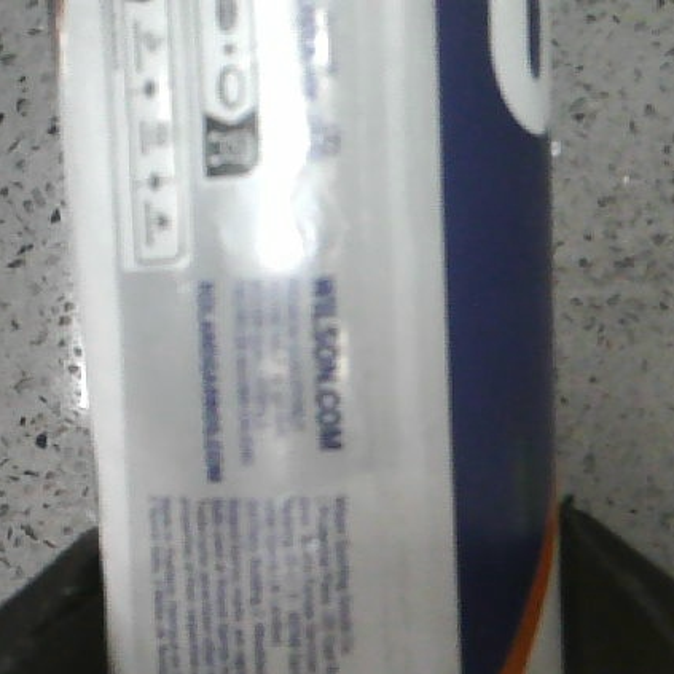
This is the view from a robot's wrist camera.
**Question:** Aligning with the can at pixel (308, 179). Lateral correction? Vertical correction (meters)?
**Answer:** Jog 0.004 meters left and 0.061 meters up.

